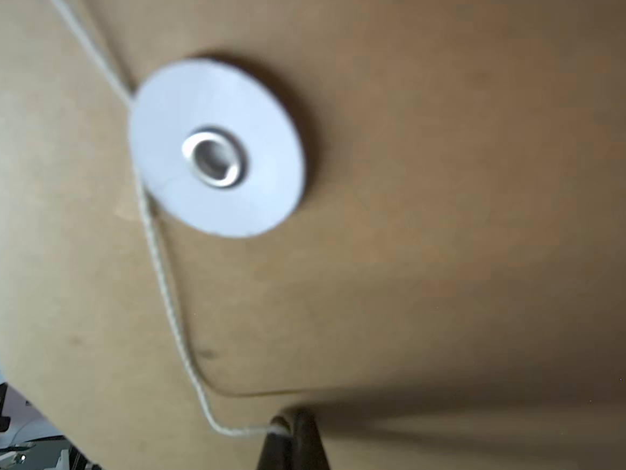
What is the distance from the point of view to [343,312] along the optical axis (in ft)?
0.23

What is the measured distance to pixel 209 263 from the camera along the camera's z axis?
6.8cm

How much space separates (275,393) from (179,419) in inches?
1.31

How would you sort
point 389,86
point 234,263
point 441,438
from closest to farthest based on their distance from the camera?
point 389,86 < point 234,263 < point 441,438

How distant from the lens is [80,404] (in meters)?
0.10

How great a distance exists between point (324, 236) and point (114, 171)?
3.6cm

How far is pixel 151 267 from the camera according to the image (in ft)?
0.23

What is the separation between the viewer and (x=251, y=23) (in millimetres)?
43

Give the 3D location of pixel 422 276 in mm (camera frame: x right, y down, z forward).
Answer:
(18, 6, 62)

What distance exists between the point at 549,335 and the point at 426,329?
0.02 m

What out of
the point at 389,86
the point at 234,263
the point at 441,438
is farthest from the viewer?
the point at 441,438

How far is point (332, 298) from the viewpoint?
0.07 m

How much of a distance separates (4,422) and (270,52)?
1.494ft

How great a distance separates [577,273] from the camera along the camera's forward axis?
0.188 ft

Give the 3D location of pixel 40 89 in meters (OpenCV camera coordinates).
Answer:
(-0.042, -0.021, 0.052)

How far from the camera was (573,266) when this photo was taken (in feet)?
0.18

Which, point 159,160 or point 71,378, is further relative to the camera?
point 71,378

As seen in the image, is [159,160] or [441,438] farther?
[441,438]

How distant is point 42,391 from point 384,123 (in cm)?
12.0

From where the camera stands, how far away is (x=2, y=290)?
0.08 metres

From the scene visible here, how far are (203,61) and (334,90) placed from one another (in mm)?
17

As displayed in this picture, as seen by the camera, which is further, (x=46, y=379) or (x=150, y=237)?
(x=46, y=379)

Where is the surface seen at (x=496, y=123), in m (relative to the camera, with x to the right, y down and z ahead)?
(0.023, -0.013, 0.046)
